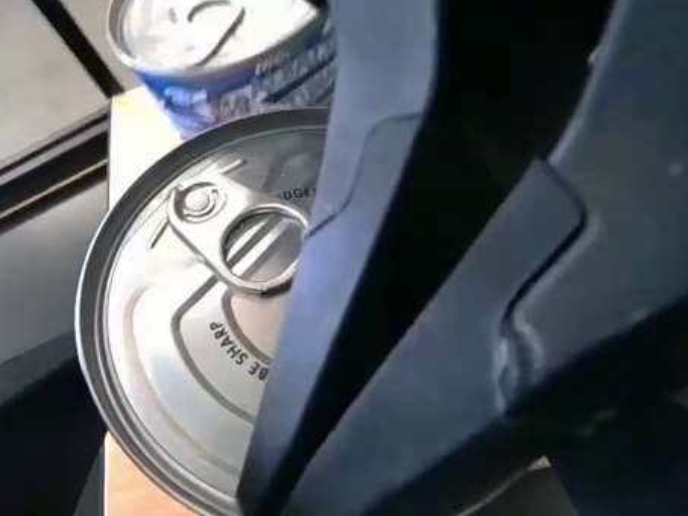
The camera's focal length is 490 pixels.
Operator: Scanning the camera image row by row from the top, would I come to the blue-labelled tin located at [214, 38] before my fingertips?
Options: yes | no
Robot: yes
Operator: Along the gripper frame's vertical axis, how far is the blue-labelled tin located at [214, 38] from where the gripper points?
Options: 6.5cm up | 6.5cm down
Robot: 6.5cm up
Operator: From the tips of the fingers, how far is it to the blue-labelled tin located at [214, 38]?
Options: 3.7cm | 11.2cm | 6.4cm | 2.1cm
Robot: 11.2cm
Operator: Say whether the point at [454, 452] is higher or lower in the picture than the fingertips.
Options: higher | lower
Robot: lower
